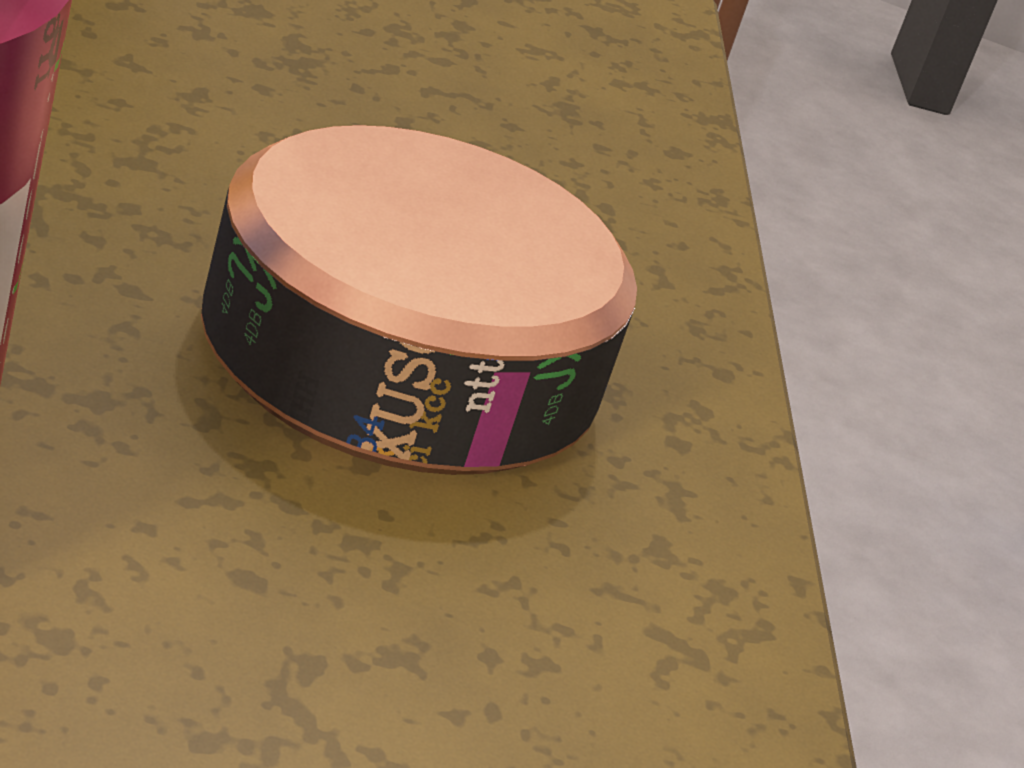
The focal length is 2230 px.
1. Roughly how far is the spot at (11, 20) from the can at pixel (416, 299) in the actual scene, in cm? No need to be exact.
13 cm
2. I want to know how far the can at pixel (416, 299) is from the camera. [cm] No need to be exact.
42 cm
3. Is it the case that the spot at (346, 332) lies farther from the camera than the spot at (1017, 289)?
no
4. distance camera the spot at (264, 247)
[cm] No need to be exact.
43 cm
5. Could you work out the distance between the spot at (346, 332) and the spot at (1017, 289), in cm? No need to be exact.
214 cm
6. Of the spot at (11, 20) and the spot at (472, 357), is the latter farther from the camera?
yes
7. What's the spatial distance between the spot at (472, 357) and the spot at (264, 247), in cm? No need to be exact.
5 cm
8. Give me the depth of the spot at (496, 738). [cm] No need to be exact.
38 cm
